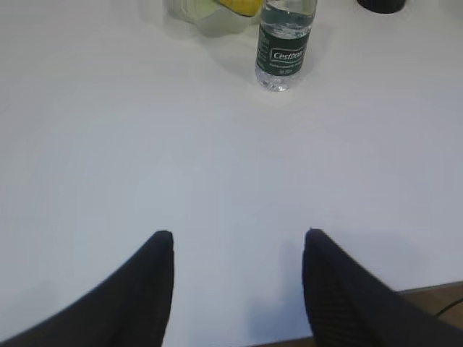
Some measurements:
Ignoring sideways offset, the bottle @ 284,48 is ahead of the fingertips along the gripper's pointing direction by 12.7 inches.
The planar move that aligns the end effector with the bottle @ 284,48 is 2.2 inches to the right and 1.9 inches up.
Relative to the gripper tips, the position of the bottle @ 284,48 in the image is higher.
